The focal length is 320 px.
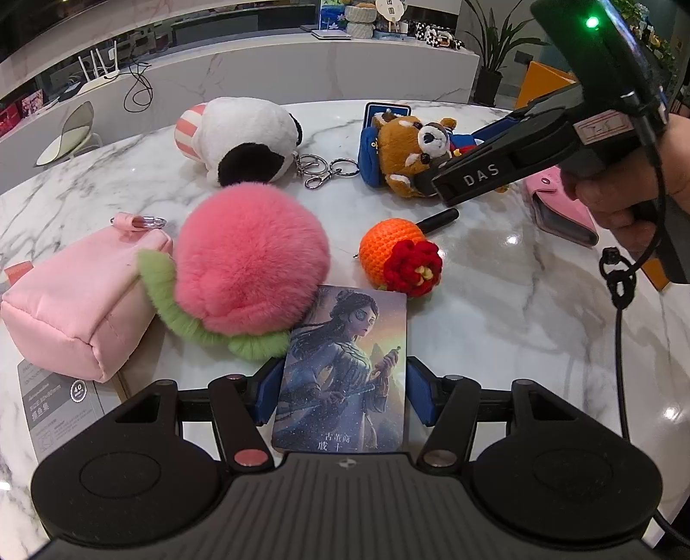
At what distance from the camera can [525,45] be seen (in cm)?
140.8

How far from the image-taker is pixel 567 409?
0.229 feet

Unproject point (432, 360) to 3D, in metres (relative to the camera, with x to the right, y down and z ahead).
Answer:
(0.048, 0.041, 0.175)

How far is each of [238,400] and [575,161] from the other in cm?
19.0

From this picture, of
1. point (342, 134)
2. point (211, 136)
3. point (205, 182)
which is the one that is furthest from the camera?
point (342, 134)

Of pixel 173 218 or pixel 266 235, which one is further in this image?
pixel 173 218

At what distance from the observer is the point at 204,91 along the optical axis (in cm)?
104.0

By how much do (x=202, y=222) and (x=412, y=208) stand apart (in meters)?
0.167

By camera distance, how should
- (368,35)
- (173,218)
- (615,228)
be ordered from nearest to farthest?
(615,228) → (173,218) → (368,35)

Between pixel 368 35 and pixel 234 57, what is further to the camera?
pixel 368 35

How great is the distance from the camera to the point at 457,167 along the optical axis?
0.159 metres

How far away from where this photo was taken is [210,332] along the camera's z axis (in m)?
0.147

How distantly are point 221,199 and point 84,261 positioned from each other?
92 mm

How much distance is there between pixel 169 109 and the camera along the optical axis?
1.036 metres

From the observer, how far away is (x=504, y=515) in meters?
0.041

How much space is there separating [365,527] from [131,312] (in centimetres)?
14.4

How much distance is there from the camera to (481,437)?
0.143 m

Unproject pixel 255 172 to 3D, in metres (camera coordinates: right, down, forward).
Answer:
(-0.065, -0.082, 0.210)

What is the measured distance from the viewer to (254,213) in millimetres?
139

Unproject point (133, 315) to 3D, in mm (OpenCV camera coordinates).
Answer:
(-106, 14, 134)

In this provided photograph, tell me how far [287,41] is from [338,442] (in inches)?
56.36

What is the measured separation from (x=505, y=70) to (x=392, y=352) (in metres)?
2.288

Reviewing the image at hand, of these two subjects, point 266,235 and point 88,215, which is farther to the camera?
point 88,215
